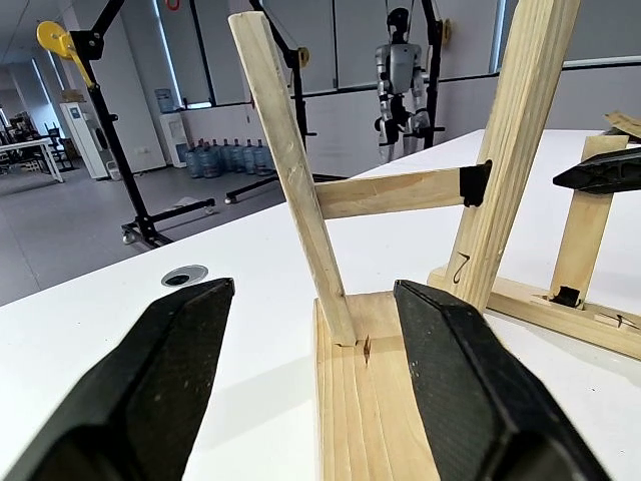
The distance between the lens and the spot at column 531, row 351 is 242 mm.
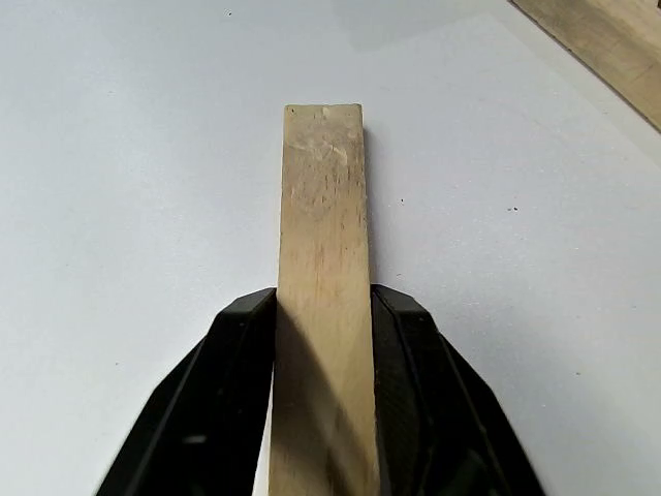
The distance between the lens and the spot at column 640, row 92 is 129 mm.
